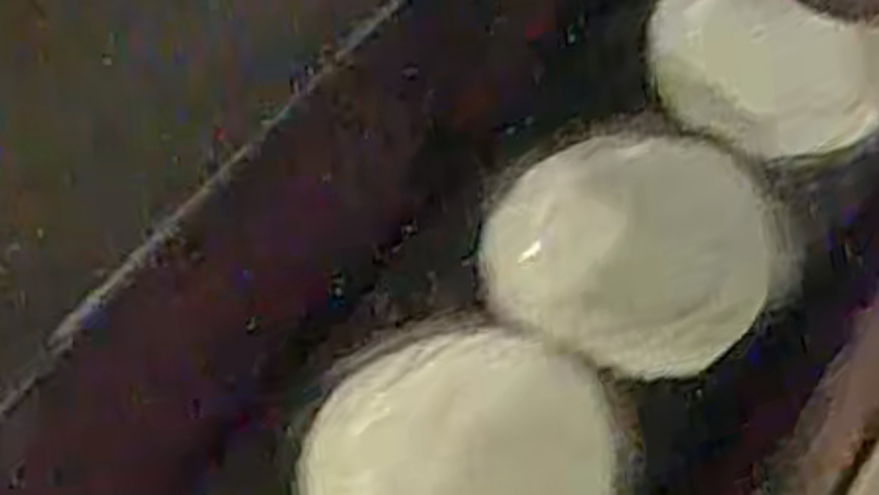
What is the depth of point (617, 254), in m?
0.653
